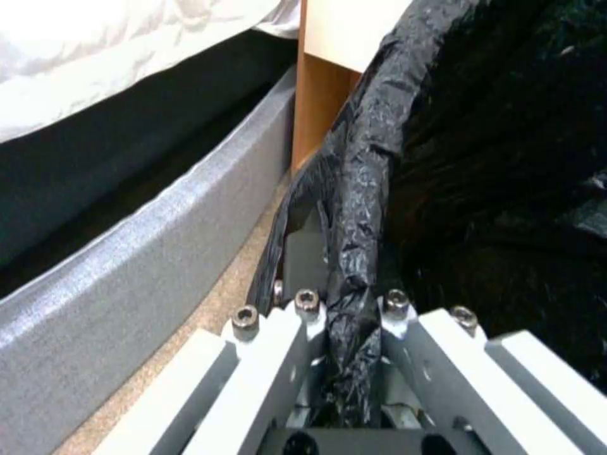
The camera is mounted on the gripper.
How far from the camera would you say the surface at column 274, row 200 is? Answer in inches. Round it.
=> Its depth is about 29 inches.
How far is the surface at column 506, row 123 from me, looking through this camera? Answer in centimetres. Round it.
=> Depth: 18 centimetres.
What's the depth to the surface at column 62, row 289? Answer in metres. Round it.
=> It's roughly 0.35 metres from the lens.
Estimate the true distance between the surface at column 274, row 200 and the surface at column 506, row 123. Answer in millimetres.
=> Approximately 600 millimetres.
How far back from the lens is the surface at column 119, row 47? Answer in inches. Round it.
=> The surface at column 119, row 47 sits about 13 inches away.
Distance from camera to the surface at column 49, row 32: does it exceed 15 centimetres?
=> Yes.
